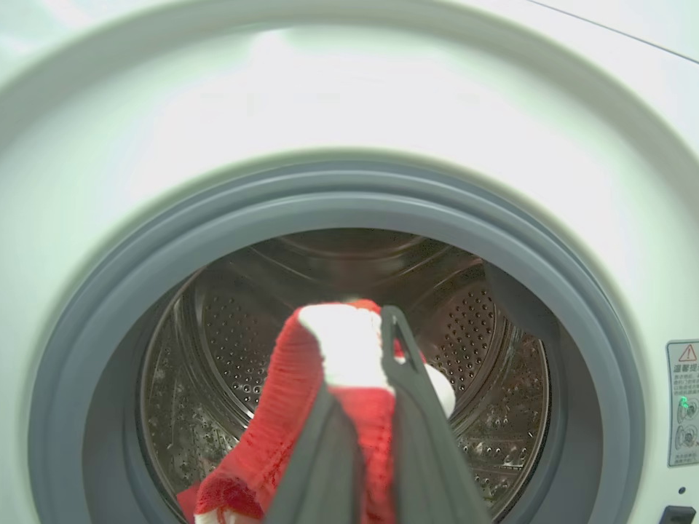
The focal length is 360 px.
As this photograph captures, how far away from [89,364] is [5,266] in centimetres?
4.9

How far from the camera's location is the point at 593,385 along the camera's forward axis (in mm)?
153

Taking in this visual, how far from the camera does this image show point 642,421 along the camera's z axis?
6.02 inches

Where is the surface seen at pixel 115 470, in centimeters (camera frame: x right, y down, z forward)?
(-12.7, 11.4, 20.1)

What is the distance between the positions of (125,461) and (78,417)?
7.5cm

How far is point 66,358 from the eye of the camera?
152 millimetres

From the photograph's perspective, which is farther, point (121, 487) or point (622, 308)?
point (121, 487)

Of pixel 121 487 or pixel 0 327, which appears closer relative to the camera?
pixel 0 327

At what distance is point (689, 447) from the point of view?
158 mm

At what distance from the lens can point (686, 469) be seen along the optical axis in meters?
0.160

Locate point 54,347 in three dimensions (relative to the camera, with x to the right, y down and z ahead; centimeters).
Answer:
(-11.9, 3.5, 15.0)

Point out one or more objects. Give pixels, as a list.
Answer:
- bright red fabric clothes (262, 436)
- grey rubber ring (328, 192)
- perforated steel drum (226, 335)

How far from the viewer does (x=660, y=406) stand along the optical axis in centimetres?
15.5

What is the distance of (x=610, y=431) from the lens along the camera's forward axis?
15.6 cm

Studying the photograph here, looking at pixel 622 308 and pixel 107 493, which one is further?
pixel 107 493

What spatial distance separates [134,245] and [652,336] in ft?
0.742

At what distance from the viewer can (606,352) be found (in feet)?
0.472
